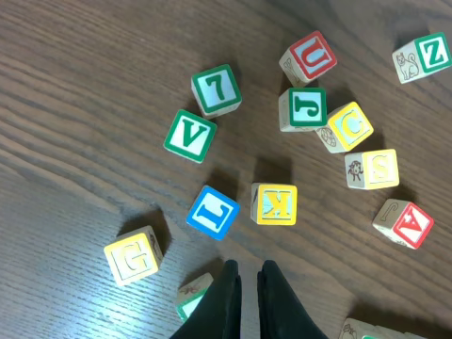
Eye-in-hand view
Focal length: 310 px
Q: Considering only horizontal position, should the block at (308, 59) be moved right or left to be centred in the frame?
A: Left.
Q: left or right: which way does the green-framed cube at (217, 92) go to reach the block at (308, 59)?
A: Right.
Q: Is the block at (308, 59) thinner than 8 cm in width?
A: Yep.
